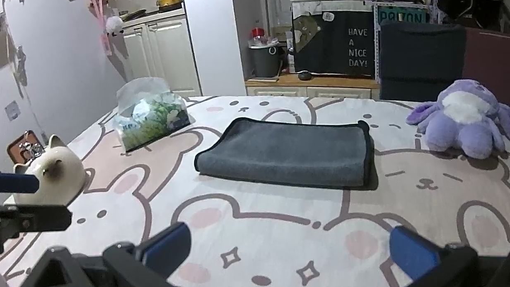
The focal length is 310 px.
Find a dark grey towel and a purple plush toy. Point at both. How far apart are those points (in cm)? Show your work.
Dark grey towel: at (267, 152), depth ≈ 56.1 cm
Purple plush toy: at (465, 115), depth ≈ 49.8 cm
Offset across the image ≈ 36.9 cm
Depth offset = 56.1 − 49.8 = 6.3 cm
Total distance = √(offset across the image² + depth offset²) = √(36.9² + 6.3²) = 37.4 cm
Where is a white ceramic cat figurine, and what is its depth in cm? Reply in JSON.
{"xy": [59, 172], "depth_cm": 47.3}
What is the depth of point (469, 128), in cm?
47.6
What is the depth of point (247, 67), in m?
2.43
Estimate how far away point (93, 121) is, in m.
1.11
